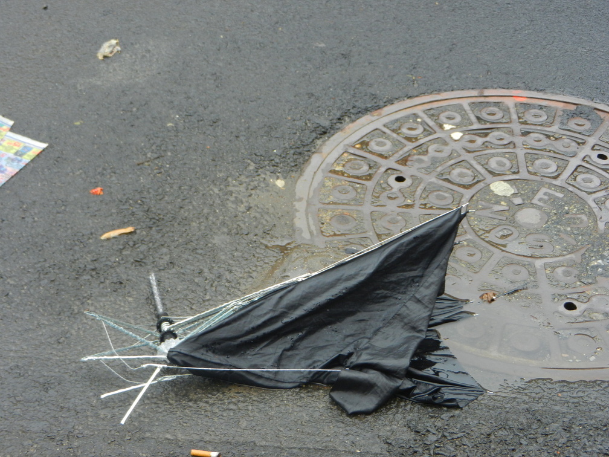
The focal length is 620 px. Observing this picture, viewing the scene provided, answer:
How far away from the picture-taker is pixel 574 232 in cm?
396

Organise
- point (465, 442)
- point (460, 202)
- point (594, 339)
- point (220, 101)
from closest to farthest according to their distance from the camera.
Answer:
point (465, 442) → point (594, 339) → point (460, 202) → point (220, 101)

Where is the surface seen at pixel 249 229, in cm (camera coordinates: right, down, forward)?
(-36, 1, 403)

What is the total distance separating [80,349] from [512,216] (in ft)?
9.08

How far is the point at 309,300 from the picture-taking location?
125 inches

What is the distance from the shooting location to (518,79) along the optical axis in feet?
17.0

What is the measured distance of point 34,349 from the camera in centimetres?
327

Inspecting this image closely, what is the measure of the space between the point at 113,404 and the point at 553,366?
2.25 meters

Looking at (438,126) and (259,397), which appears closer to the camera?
(259,397)

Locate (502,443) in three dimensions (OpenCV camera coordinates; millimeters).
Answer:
(909, 987, 2846)

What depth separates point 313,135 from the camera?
4.73 meters

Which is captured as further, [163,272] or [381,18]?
[381,18]

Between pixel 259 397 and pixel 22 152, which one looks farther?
pixel 22 152

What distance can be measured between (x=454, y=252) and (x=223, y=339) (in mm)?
1601

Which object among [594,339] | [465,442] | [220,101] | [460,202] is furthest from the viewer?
[220,101]

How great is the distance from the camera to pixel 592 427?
2.93m

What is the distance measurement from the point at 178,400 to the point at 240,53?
342 cm

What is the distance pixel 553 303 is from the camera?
3549 mm

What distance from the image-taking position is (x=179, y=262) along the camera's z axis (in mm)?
3811

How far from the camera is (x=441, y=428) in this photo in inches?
115

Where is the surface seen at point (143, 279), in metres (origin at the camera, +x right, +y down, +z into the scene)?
(-0.96, 0.30, 3.70)

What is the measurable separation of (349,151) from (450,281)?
1.39 meters

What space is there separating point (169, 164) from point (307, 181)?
3.31 feet
